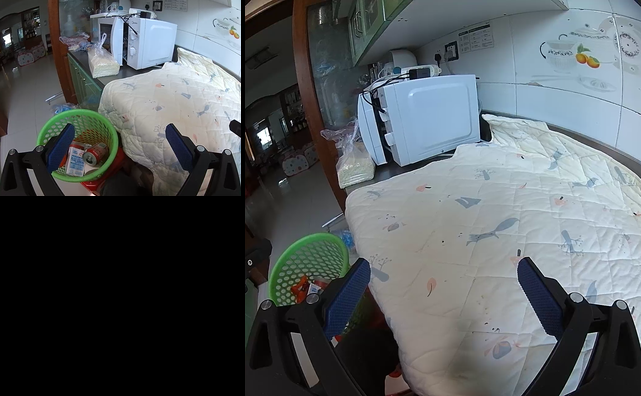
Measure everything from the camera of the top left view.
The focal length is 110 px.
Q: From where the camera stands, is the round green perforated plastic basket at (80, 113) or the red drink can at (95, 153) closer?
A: The red drink can
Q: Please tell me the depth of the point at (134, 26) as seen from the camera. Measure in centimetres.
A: ~40.7 centimetres
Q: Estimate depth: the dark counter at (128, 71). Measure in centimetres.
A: ~52.2 centimetres
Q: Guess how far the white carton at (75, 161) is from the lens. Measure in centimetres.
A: ~33.7 centimetres
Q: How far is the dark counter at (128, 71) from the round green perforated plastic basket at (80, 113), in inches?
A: ~11.3 inches
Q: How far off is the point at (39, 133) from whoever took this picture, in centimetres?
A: ~30.5 centimetres
